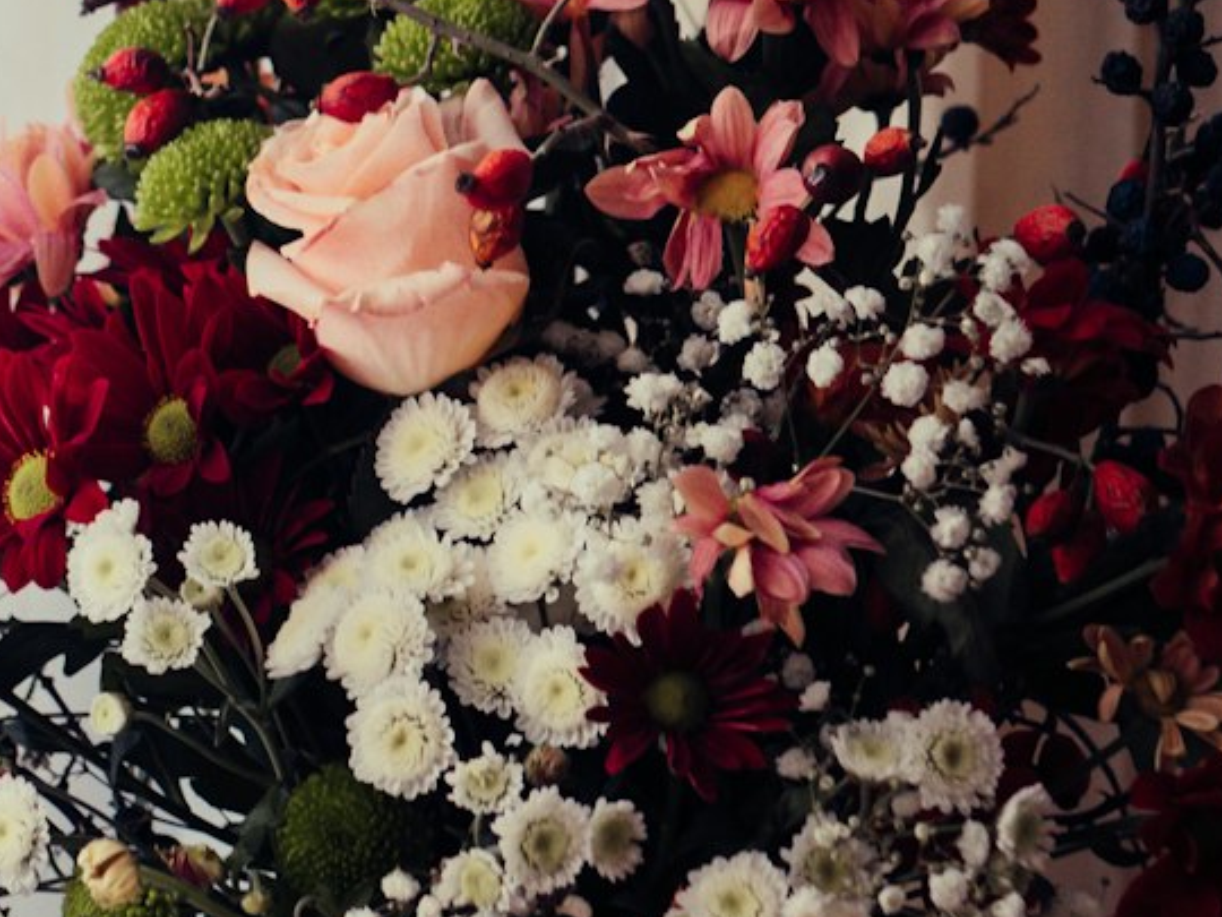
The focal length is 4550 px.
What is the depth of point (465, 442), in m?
0.958
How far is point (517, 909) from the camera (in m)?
0.918
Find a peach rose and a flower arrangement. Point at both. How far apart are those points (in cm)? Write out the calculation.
Peach rose: pixel (388, 236), depth ≈ 93.8 cm
Flower arrangement: pixel (562, 417), depth ≈ 96.4 cm
Offset in the image plane ≈ 5.3 cm
Depth offset = 96.4 − 93.8 = 2.6 cm
Distance = √(offset in the image plane² + depth offset²) = √(5.3² + 2.6²) = 5.9 cm
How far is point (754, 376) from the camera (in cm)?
94.6
